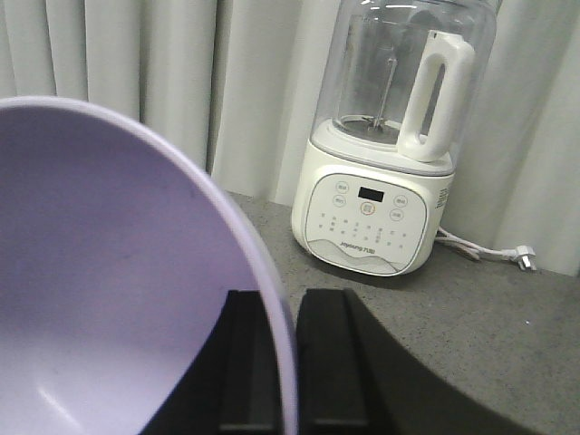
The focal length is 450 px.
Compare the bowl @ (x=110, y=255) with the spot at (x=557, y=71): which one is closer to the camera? bowl @ (x=110, y=255)
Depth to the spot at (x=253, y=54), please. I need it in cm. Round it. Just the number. 71
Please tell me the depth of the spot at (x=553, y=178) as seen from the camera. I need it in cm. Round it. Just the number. 69
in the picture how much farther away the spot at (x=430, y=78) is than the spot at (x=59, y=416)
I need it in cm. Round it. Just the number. 40
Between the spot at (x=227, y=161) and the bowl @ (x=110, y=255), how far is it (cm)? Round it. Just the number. 64
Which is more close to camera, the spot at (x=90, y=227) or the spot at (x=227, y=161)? spot at (x=90, y=227)
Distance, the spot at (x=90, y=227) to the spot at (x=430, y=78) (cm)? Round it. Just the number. 49
